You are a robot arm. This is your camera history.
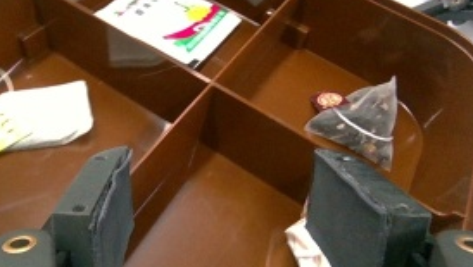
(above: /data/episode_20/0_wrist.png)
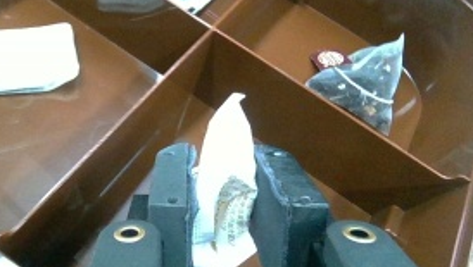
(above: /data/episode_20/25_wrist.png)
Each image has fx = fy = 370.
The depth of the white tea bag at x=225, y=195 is 9.2 cm.
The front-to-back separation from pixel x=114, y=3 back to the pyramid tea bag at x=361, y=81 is 3.7 cm.
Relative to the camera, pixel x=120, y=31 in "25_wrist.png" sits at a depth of 19.8 cm.
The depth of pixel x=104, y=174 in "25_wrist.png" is 14.5 cm.
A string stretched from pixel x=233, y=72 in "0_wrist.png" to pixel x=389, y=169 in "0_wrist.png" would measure 11.4 cm.
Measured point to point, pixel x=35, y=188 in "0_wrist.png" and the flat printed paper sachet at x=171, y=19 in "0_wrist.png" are 15.0 cm apart.
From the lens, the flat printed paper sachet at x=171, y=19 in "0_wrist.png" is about 26.5 cm away.
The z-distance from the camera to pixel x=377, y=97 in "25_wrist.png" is 22.5 cm.
